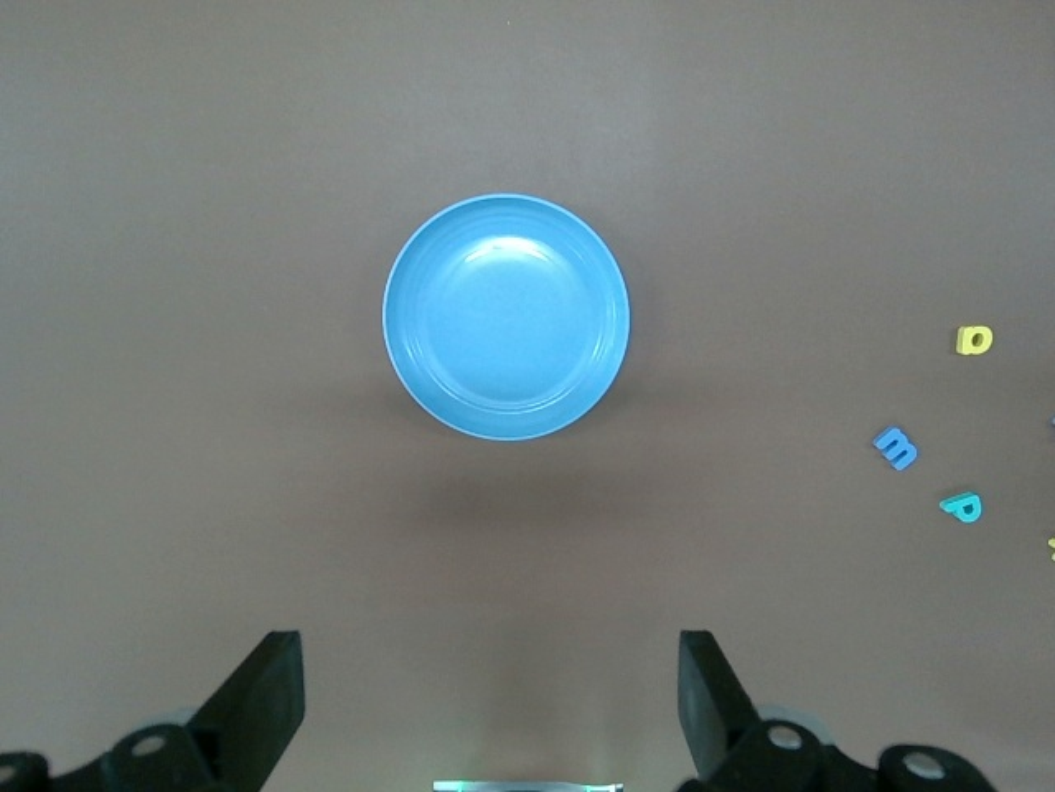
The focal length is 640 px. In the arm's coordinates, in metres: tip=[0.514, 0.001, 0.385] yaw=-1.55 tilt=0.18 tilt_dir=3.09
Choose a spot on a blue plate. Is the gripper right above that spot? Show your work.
Blue plate: at (506, 306)
Where the gripper would land: (525, 354)
Offset right in the image ~ -0.014 m
Offset up in the image ~ 0.040 m
Image right, in the arm's axes = (cos(yaw), sin(yaw)) = (cos(-1.55), sin(-1.55)) = (0.021, -1.000)
Image up, in the arm's axes = (-sin(yaw), cos(yaw)) = (1.000, 0.021)
Move = offset right * image right + offset up * image up = -0.014 * (0.021, -1.000) + 0.040 * (1.000, 0.021) = (0.040, 0.015) m
Target = tip + move = (0.514, 0.001) + (0.040, 0.015) = (0.554, 0.016) m
Length of the move = sqrt(0.040**2 + 0.015**2) = 0.043 m
Lined up (within 0.02 m)? 0.043 >= 0.02, so no
